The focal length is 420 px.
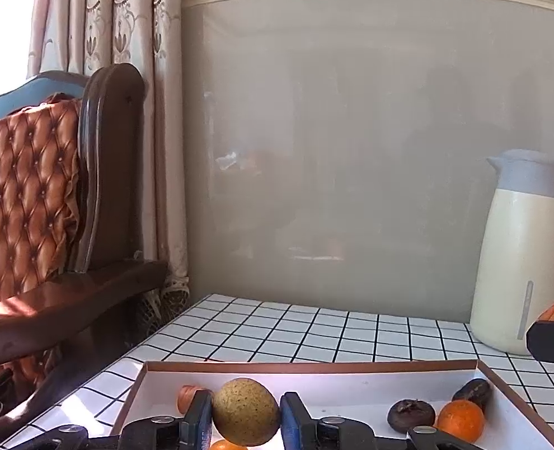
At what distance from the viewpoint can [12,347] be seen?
0.352 m

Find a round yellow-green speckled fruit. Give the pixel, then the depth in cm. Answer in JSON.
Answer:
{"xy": [246, 412], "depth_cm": 12.8}

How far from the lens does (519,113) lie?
57.5cm

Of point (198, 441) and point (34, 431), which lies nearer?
point (198, 441)

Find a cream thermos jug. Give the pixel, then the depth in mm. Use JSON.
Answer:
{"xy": [522, 257], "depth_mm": 474}

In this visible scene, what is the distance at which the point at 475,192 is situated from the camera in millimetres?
609

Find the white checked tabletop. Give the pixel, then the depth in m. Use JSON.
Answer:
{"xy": [360, 329], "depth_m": 0.567}

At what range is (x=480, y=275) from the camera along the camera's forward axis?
53.3cm

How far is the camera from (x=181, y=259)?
71.9 centimetres

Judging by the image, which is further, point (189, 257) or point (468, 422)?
point (189, 257)

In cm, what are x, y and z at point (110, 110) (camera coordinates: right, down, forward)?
(-25.0, -18.5, 59.5)

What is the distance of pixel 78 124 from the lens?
1.933 feet

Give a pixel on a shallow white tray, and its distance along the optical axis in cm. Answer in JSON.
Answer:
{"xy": [544, 433], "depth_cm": 24.9}

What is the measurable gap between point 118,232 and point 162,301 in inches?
6.35

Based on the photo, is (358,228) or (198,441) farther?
(358,228)

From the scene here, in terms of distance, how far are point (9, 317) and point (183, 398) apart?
209 millimetres

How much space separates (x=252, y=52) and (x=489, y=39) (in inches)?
15.64

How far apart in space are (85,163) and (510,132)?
65.7cm

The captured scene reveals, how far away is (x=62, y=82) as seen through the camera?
0.661 meters

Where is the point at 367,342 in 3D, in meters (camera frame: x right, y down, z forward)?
(0.121, 0.151, 0.527)

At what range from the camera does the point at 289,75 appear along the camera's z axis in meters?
0.670
